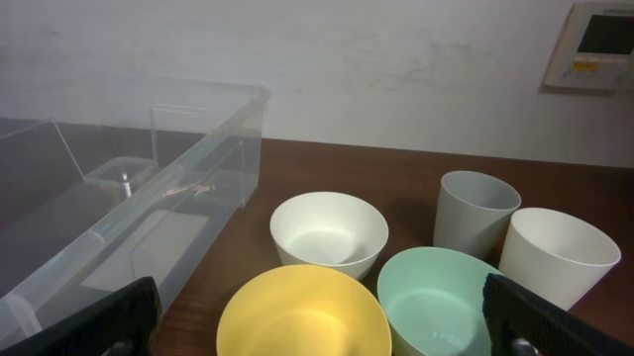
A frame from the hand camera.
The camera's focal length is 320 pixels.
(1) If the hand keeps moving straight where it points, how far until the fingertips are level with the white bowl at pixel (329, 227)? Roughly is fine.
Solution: 25 cm
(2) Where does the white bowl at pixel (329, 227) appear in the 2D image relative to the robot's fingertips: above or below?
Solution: above
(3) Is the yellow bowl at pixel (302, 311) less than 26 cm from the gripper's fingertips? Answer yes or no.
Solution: yes
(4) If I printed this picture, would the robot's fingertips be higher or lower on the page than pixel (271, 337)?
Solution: higher
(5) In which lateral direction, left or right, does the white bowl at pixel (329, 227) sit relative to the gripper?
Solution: right
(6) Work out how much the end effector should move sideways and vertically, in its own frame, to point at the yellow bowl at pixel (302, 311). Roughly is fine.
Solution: 1 cm to the left, 15 cm down
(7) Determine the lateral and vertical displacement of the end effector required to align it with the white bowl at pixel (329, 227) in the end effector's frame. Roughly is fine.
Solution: 2 cm to the right, 14 cm down
